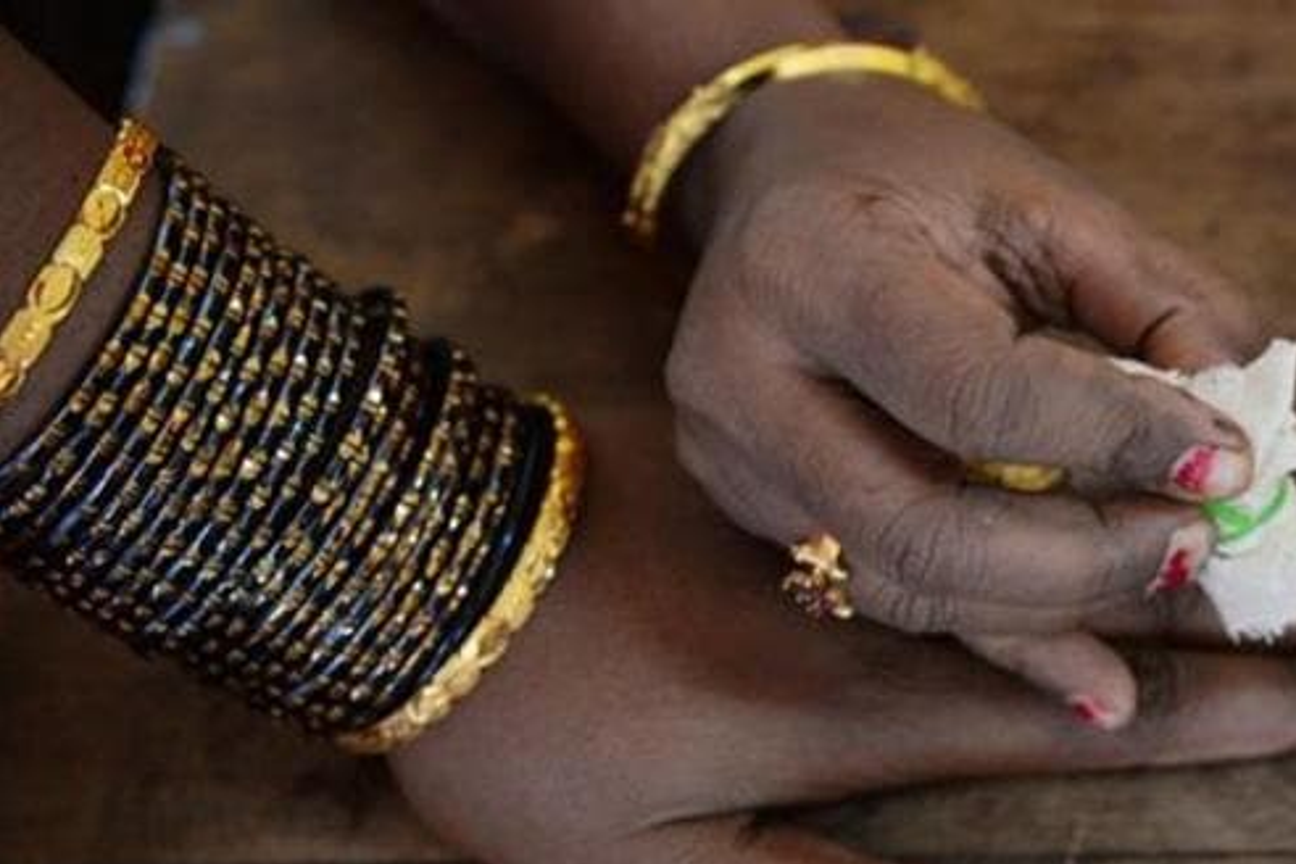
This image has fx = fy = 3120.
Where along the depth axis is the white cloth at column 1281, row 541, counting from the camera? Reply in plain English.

The white cloth at column 1281, row 541 is at a depth of 42.3 centimetres.

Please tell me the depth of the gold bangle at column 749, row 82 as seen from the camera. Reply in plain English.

The gold bangle at column 749, row 82 has a depth from the camera of 50.1 centimetres.

